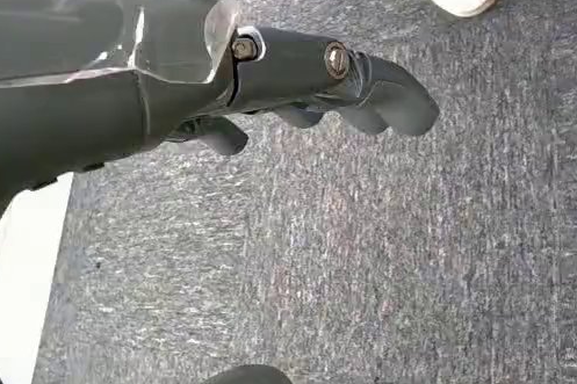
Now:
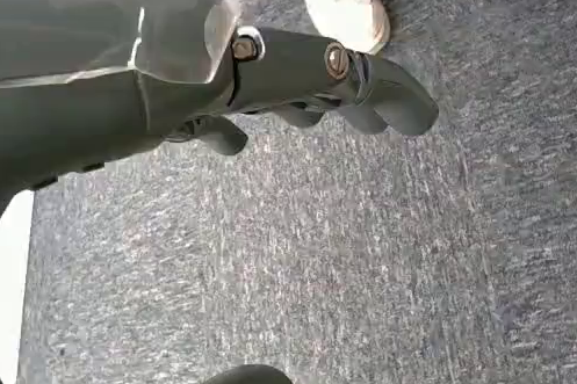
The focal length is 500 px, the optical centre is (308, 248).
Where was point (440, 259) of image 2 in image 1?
[505, 255]
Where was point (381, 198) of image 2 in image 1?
[452, 177]
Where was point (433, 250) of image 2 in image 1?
[499, 244]
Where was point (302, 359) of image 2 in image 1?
[338, 326]
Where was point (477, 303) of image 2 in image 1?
[536, 311]
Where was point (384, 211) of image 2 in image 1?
[454, 191]
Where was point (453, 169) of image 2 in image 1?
[540, 161]
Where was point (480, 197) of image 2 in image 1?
[564, 198]
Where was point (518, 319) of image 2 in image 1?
out of view
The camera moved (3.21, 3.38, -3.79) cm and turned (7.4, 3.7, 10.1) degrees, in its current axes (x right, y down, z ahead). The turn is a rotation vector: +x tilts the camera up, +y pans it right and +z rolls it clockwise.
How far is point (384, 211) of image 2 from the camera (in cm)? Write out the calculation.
Match in image 1: (454, 191)
Lens distortion: small
Without the rotation = (454, 191) rotated by (-7.4, -3.7, -10.1) degrees = (412, 235)
Shift in x = 412 - 384 = 28 px
Pixels from centre = 412 - 308 = 104 px
Depth = (focal length * move right - pixels from centre * move ahead) / shift = (500 * 3.21 - 104 * (-3.79)) / 28 = (1605 - (-394.16)) / 28 = 1999.16 / 28 = 71.4 cm
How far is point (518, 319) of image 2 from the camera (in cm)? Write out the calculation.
Match in image 1: out of view, so can't triangulate
Estimated depth ~ 57.0 cm
